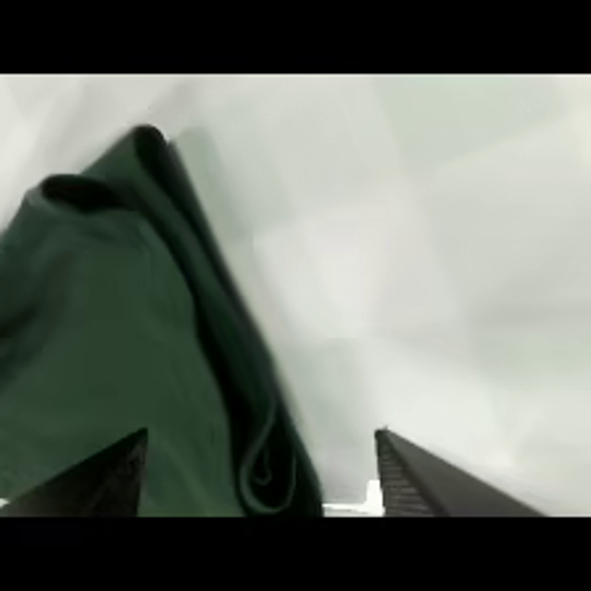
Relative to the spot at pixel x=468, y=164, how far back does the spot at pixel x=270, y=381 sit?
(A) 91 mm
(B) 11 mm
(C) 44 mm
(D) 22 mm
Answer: A
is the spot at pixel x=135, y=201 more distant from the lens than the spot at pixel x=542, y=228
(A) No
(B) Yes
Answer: B
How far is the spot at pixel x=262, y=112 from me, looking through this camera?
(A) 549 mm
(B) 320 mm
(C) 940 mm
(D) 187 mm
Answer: D
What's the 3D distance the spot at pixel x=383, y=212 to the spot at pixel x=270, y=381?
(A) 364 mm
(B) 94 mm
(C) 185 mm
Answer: B
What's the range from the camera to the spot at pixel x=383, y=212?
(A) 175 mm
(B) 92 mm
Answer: A
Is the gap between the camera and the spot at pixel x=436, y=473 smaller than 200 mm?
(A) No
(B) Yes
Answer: B
